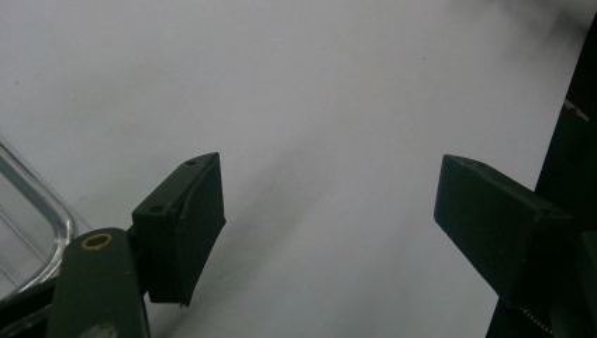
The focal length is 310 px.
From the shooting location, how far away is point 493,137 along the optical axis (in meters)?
0.213

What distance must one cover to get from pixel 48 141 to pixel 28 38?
0.059m

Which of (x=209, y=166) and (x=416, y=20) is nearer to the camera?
(x=209, y=166)

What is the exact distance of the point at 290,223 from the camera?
0.149m

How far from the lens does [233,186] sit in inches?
5.83

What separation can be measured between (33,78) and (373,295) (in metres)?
0.191

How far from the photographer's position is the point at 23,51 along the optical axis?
14.6 cm

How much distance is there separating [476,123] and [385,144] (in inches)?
3.20

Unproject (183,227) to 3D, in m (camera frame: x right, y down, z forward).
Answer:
(-0.026, 0.013, 0.070)

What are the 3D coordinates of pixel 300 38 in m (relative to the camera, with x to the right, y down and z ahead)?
(0.001, -0.085, 0.199)

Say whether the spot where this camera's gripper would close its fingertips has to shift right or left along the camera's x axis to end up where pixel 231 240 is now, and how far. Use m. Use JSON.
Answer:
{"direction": "left", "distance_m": 0.040}

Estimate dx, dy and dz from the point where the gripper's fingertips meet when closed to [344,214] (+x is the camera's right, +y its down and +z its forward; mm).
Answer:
(14, 22, 47)

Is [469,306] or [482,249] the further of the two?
[469,306]

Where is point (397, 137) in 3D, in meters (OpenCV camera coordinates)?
(0.061, -0.020, 0.189)

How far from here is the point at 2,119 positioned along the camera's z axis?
13.2cm

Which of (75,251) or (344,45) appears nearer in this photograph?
(75,251)

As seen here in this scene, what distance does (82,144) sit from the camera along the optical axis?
0.449ft

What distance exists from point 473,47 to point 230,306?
26.4 cm

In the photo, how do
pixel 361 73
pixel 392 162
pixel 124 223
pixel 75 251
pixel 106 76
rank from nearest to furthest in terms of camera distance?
1. pixel 75 251
2. pixel 124 223
3. pixel 106 76
4. pixel 392 162
5. pixel 361 73

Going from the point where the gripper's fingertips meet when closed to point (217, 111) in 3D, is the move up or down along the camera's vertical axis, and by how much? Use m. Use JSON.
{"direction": "up", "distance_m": 0.032}

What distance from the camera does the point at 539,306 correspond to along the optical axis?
7.2cm

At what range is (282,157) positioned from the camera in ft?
0.531

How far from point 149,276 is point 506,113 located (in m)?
0.255

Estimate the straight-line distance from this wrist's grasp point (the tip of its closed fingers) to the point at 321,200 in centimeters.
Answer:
4.9

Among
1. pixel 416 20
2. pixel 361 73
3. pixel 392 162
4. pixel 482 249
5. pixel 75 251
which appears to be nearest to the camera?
pixel 75 251

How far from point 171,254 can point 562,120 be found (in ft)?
0.992

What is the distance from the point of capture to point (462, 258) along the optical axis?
16.7cm
